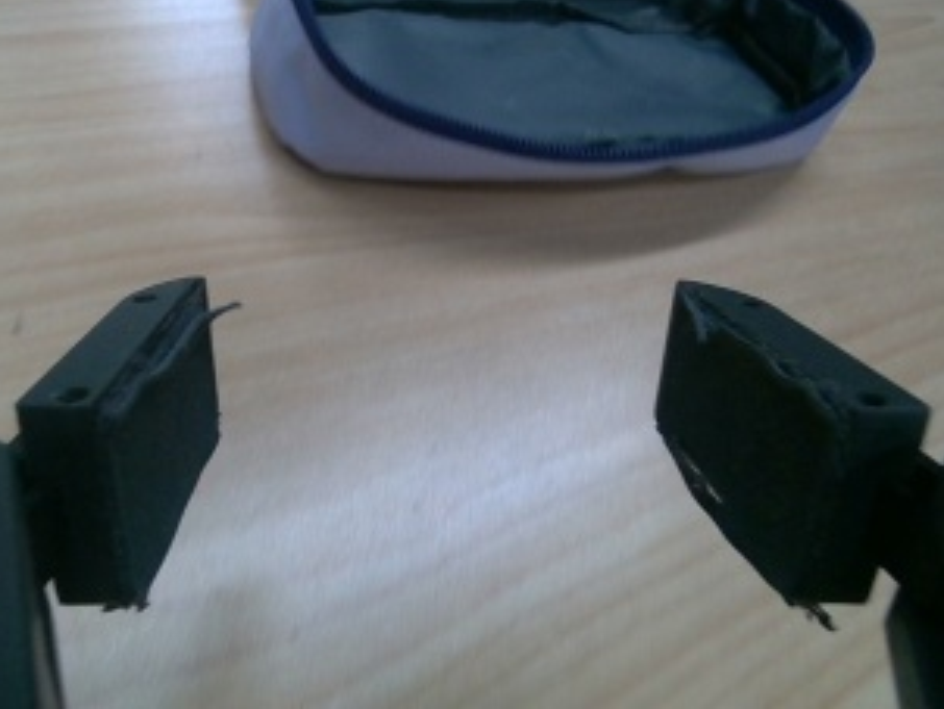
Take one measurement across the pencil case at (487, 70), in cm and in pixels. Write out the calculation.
True size ~ 21.4 cm
Endpoints: (251, 70), (864, 70)
Size in the image = 864 - 251 = 613 px
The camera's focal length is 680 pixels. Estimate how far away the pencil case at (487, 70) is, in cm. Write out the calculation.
Distance = focal length * true size / size in the image = 680 * 21.4 / 613 = 23.7 cm
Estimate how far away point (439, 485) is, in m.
0.167
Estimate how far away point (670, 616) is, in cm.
15.8
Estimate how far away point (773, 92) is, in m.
0.280
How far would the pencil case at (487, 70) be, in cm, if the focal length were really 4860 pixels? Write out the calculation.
Distance = focal length * true size / size in the image = 4860 * 21.4 / 613 = 169.7 cm
